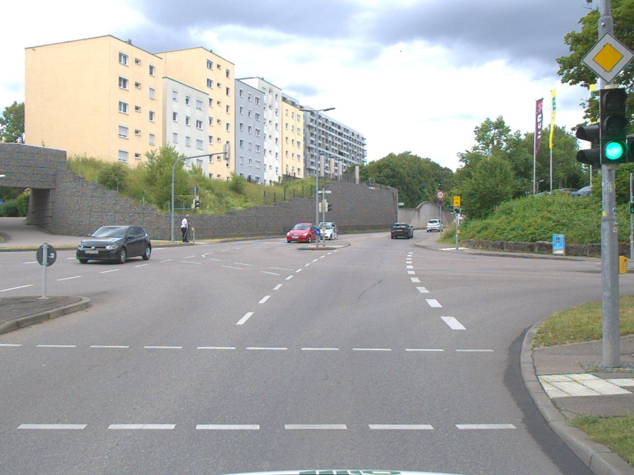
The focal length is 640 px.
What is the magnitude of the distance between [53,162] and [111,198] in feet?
22.0

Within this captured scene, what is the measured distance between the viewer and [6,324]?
9.44 metres

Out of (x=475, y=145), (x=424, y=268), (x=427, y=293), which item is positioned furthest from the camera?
(x=475, y=145)

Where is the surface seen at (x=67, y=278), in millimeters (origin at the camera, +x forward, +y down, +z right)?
(18381, 1126, -7173)

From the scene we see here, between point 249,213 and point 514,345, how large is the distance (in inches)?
1992

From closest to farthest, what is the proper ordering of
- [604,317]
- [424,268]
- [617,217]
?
[604,317]
[424,268]
[617,217]

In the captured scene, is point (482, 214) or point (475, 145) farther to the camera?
point (475, 145)

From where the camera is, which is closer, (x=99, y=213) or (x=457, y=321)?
(x=457, y=321)

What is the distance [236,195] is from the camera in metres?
62.8

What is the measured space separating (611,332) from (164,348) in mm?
6325

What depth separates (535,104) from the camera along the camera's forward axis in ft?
159

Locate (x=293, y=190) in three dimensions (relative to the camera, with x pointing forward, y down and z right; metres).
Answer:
(75.52, -5.28, -2.84)

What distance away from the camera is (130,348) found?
8.43 m

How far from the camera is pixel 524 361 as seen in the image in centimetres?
786

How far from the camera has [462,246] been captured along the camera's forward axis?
43.1 meters

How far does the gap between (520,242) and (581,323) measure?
30.0 metres

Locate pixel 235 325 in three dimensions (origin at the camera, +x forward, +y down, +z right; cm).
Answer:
(1050, 137, -135)

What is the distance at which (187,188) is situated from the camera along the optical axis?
52.5m

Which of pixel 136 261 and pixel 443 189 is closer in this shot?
pixel 136 261

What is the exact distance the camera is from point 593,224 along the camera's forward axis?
36626 mm

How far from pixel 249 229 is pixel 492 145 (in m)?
22.6

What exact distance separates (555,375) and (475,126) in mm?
50397

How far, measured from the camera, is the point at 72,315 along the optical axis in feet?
37.4
